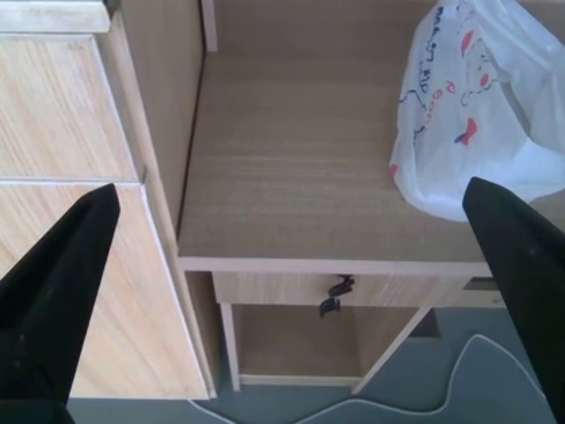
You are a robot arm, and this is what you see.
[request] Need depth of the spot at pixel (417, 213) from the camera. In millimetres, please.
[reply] 492
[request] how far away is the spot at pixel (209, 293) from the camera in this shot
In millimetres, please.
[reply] 656
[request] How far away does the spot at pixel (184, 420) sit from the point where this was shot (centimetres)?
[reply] 100.8
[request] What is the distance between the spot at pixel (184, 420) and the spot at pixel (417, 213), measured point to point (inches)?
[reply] 31.3
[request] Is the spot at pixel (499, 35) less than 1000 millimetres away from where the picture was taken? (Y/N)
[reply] Y
